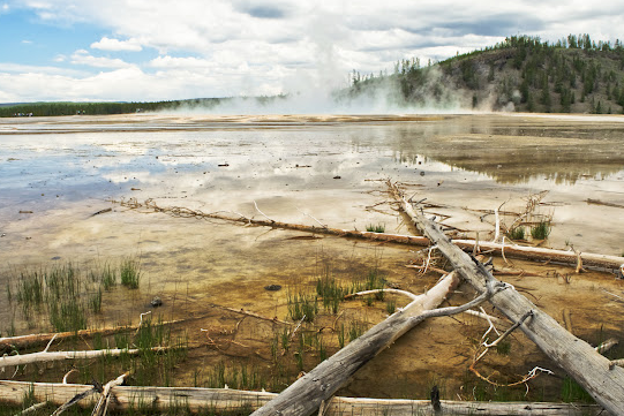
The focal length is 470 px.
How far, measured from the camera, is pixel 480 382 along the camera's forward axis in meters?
3.98

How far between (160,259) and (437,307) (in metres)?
4.29

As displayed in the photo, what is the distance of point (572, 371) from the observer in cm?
343

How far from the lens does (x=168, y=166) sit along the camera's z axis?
17.7 meters

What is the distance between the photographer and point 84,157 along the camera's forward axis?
2075 centimetres

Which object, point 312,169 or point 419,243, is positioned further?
point 312,169

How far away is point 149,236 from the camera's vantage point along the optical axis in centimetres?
865

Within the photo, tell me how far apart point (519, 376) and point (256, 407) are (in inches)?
90.0

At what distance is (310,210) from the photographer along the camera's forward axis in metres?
10.4

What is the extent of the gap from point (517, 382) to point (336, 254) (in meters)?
3.83

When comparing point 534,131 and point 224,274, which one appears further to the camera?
point 534,131

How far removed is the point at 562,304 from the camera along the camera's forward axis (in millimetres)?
5480

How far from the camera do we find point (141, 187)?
13598mm

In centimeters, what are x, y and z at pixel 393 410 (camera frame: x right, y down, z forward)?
(57, 142, 329)

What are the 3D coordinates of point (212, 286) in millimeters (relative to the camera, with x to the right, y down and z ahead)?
(-1310, 1036, 6232)

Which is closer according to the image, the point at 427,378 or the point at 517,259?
the point at 427,378

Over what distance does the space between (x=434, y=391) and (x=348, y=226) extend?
597 cm

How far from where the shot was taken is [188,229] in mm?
9119

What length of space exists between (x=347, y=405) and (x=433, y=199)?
8473 millimetres

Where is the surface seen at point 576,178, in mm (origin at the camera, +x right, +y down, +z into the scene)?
(7875, -895, 13978)

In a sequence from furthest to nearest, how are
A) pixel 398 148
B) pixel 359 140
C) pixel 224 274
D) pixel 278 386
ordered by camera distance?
pixel 359 140, pixel 398 148, pixel 224 274, pixel 278 386

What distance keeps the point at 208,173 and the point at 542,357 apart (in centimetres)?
1317

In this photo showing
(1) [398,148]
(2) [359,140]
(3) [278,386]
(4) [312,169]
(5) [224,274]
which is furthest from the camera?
(2) [359,140]
